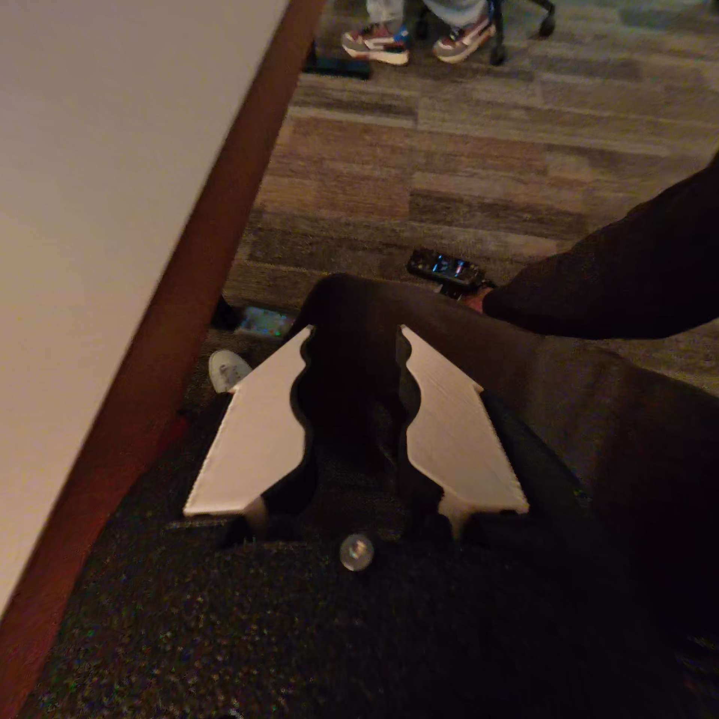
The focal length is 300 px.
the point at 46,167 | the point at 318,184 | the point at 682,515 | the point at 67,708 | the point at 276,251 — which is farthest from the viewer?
the point at 318,184

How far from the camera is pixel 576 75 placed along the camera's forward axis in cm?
139.0

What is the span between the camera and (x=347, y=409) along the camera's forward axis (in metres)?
0.251

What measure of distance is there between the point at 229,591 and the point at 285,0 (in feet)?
0.781

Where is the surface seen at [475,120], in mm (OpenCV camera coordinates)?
(482, -989, 1250)

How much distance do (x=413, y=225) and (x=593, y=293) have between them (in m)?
0.865

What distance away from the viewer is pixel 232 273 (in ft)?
3.104

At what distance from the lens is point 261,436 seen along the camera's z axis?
78mm

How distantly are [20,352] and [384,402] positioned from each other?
0.209m

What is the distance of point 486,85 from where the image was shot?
134.5 centimetres

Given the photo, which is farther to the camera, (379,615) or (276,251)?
(276,251)

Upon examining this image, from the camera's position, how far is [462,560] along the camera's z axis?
0.167 ft

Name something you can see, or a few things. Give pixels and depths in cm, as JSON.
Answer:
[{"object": "dark-clothed leg", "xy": [388, 311], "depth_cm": 31.3}, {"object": "pale wall", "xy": [97, 194], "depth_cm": 10.0}]

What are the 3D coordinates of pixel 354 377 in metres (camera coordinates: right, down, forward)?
(-0.004, 0.016, 0.268)

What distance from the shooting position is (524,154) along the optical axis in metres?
1.180

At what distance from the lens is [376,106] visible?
4.173 feet

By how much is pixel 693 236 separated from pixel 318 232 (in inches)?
37.37

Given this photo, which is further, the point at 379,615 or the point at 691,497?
the point at 691,497
